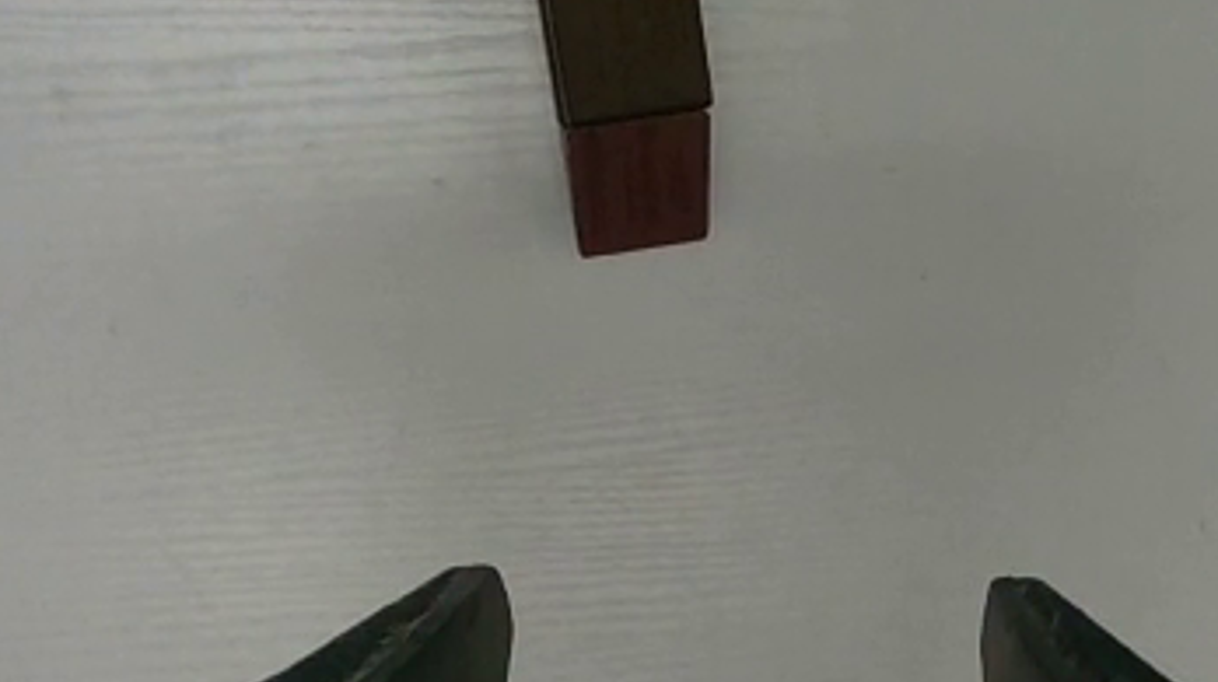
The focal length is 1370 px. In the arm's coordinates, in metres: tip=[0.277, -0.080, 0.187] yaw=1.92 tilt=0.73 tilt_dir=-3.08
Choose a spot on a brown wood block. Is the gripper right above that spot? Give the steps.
Brown wood block: at (642, 169)
Where the gripper would land: (588, 382)
Gap right in the picture ≈ 0.010 m
Gap up in the picture ≈ 0.047 m
Picture right, in the arm's axes = (cos(yaw), sin(yaw)) = (cos(1.92), sin(1.92)) = (-0.342, 0.940)
Picture up, in the arm's axes = (-sin(yaw), cos(yaw)) = (-0.940, -0.342)
Move = gap right * picture right + gap up * picture up = 0.010 * (-0.342, 0.940) + 0.047 * (-0.940, -0.342) = (-0.048, -0.007) m
Goal = tip + move = (0.277, -0.080) + (-0.048, -0.007) = (0.229, -0.087) m
Length of the move = sqrt((-0.048)^2 + (-0.007)^2) = 0.049 m
Lined up (within 0.02 m)? 0.049 >= 0.02, so no
